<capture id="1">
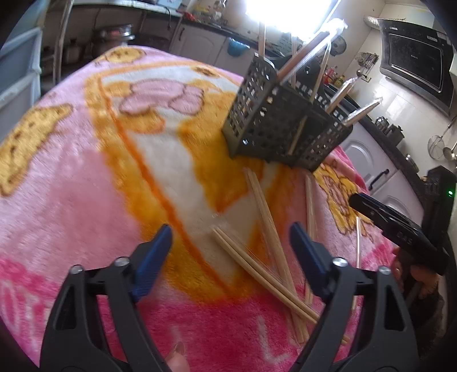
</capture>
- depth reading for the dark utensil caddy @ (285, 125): 20.2 centimetres
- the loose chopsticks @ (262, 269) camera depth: 13.1 centimetres
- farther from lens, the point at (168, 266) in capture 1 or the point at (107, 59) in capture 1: the point at (107, 59) in capture 1
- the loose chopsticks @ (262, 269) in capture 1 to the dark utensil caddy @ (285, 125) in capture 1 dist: 16.4 centimetres
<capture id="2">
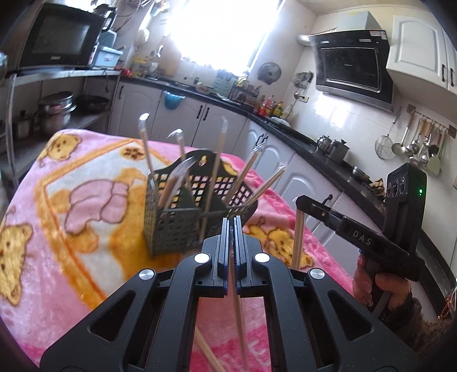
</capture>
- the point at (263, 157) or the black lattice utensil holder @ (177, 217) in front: the black lattice utensil holder @ (177, 217)
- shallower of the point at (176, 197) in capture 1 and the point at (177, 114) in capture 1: the point at (176, 197) in capture 1
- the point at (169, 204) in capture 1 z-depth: 14.3 centimetres
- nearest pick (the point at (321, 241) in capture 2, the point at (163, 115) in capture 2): the point at (321, 241) in capture 2
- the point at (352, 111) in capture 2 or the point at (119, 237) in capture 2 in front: the point at (119, 237) in capture 2
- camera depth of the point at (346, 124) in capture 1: 22.4 centimetres
